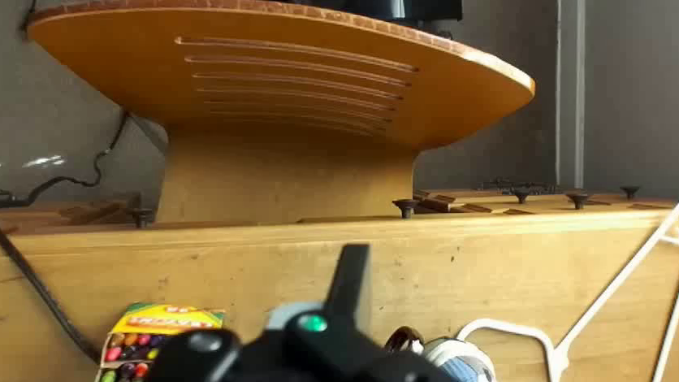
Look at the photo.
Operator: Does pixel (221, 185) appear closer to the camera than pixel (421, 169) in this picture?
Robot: yes
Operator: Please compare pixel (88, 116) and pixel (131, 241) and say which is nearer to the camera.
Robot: pixel (131, 241)
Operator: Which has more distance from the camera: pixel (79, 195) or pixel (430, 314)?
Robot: pixel (79, 195)
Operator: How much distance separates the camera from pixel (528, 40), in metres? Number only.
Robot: 1.4
